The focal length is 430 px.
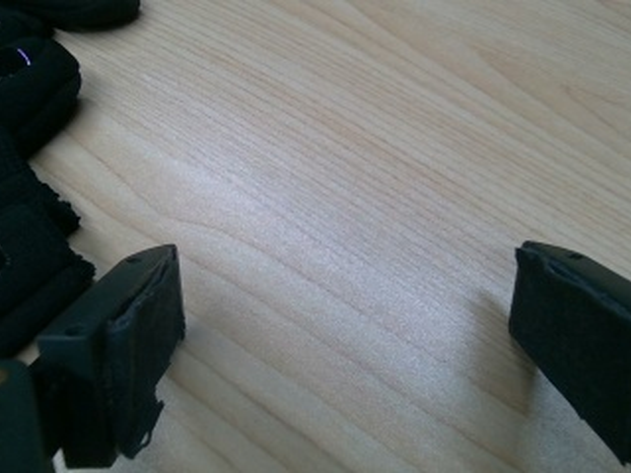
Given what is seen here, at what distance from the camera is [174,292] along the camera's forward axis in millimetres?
84

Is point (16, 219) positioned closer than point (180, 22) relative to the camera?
Yes

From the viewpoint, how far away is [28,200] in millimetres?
107

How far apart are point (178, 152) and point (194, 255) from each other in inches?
1.41

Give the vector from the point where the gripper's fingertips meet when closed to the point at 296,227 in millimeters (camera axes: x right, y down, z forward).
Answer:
(-12, -9, 5)

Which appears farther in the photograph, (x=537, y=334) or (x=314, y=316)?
(x=314, y=316)

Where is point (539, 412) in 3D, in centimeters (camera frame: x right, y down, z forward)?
(5.0, 3.9, 9.6)

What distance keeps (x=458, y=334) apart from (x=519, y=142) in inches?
2.61

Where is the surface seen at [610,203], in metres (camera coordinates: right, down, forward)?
(0.084, -0.009, 0.123)

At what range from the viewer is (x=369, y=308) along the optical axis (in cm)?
10.7

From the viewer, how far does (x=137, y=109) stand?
0.14 meters

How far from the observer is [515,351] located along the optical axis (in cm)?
10.2

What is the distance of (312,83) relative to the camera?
144 millimetres

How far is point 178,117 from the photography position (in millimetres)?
136

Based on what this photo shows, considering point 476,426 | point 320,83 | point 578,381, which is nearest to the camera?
point 578,381

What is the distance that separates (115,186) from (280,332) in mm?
65

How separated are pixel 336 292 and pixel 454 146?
6.0 centimetres

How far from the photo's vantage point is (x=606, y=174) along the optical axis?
0.13m

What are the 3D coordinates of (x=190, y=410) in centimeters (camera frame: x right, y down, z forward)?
(-2.8, 3.9, 9.5)

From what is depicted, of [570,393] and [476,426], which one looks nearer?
[570,393]

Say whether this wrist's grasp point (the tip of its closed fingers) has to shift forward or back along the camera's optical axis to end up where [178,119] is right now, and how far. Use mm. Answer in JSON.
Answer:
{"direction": "forward", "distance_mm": 23}

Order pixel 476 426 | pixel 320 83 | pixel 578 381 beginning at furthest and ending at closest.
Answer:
pixel 320 83 > pixel 476 426 > pixel 578 381

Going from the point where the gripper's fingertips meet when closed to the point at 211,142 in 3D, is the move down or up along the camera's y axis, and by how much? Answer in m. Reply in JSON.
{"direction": "up", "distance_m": 0.035}

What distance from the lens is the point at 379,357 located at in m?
0.10

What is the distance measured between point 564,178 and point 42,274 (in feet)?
0.47

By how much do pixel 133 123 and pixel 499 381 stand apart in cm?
12.7

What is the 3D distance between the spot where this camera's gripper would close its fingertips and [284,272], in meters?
0.01
